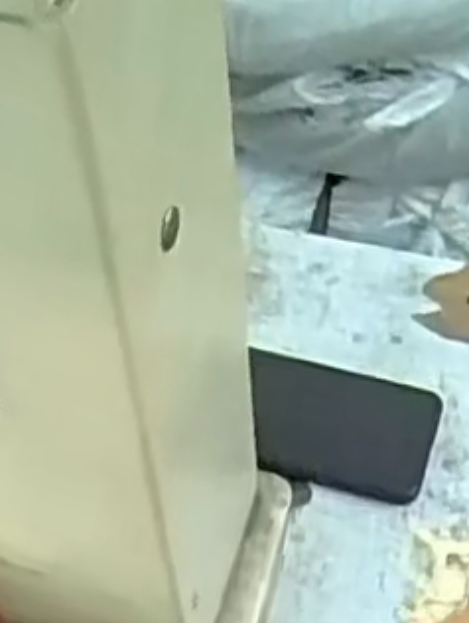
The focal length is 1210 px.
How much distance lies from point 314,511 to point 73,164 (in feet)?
1.35

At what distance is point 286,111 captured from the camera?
1.40 meters

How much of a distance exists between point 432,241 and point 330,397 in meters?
0.70

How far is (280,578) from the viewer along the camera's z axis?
0.72m

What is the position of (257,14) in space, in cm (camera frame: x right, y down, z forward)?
(2.4, -31.4, 130.6)

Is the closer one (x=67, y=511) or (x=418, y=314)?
(x=67, y=511)

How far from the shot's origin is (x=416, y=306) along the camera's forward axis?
0.85m

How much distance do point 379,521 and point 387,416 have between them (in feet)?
0.25

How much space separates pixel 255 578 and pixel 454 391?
18.7 cm

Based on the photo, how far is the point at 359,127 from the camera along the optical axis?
139.0 cm

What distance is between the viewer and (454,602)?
710 mm

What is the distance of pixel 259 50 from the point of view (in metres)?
1.35

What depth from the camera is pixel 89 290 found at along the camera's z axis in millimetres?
427

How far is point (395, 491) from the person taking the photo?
2.472 feet

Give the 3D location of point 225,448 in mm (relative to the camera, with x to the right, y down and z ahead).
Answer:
(-6, 90, 786)

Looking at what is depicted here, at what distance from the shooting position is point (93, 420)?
0.49 m

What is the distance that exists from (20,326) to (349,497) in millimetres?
351

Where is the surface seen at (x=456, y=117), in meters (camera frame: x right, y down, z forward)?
(0.239, -0.208, 1.310)

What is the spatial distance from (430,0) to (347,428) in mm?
612
